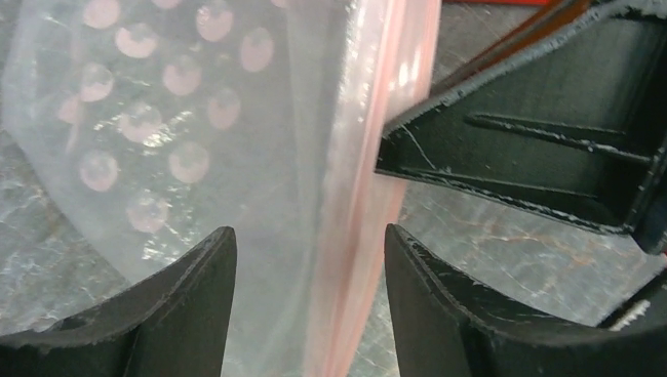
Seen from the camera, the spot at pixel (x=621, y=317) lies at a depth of 337 mm.
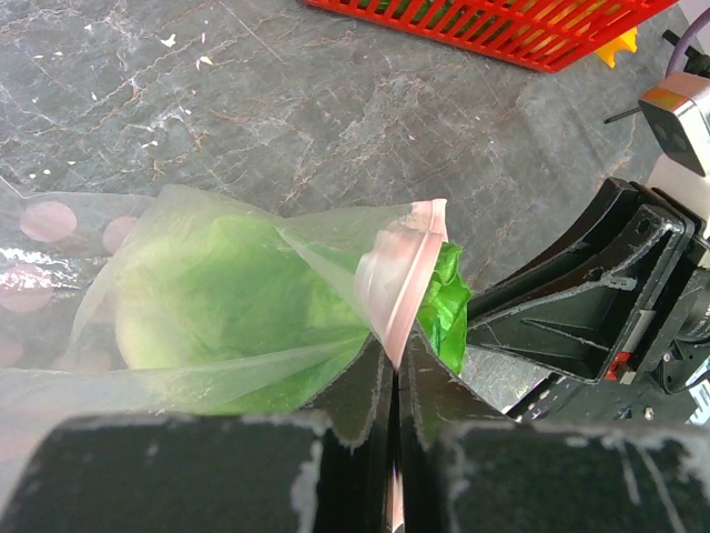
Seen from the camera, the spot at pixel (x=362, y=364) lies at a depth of 105 mm.
